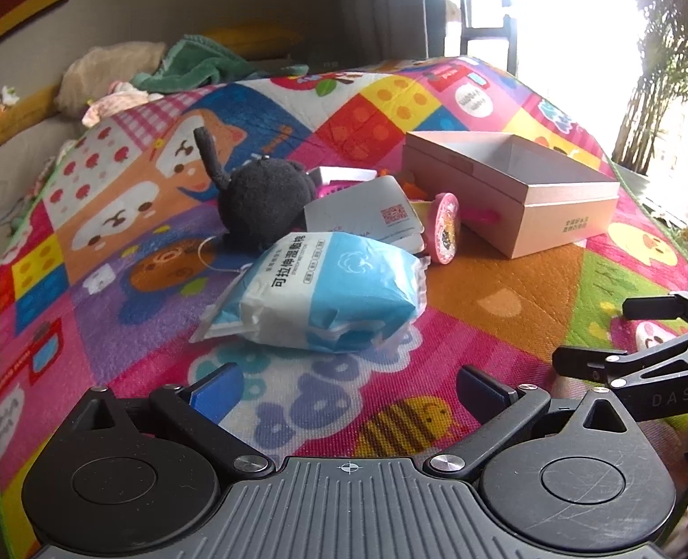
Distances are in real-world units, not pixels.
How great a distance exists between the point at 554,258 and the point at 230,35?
1.06 meters

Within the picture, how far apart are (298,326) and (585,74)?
8.929 ft

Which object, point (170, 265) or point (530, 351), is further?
point (170, 265)

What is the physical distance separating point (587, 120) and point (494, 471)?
2.70m

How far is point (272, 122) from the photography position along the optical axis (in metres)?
0.45

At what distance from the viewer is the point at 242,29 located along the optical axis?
0.80m

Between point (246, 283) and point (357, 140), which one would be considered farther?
point (357, 140)

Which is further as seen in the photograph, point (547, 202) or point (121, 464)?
point (547, 202)

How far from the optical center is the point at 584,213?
0.28m

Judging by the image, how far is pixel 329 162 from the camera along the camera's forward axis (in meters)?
0.45

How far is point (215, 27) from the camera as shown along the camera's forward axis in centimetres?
78.2

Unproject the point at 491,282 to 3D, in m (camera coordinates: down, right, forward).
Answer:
(0.002, 0.114, 0.240)

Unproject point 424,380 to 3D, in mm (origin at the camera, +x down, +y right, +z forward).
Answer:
(54, 43, 169)

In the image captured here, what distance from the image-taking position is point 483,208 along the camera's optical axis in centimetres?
28.4

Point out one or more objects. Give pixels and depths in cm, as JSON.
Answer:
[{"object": "white card", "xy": [370, 214], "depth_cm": 25.2}, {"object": "round pink glitter toy", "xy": [444, 230], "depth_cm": 24.6}, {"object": "blue-and-white wipes pack", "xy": [321, 290], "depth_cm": 16.5}, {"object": "open pink cardboard box", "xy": [566, 217], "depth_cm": 26.9}, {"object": "black plush toy", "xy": [263, 201], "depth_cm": 26.2}]

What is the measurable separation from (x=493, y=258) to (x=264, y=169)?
0.21 meters

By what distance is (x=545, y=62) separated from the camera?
6.222 feet

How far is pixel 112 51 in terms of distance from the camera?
68.1cm
